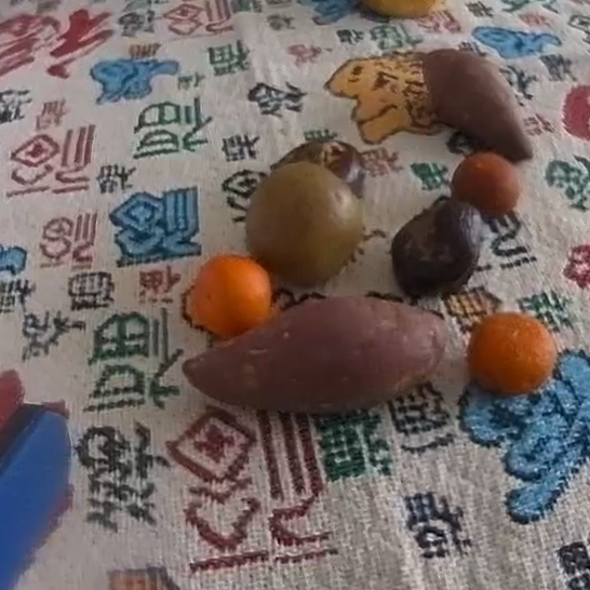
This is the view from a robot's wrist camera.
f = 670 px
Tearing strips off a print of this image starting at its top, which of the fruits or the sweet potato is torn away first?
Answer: The fruits.
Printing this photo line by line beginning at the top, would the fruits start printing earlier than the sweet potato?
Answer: Yes.
